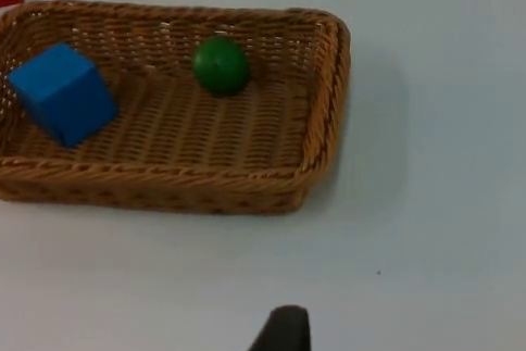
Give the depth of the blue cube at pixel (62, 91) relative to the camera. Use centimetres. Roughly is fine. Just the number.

48

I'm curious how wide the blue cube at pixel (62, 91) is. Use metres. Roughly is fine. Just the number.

0.06

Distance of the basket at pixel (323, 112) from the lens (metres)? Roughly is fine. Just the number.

0.45

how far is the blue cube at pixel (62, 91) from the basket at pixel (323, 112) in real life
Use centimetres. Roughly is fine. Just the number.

19

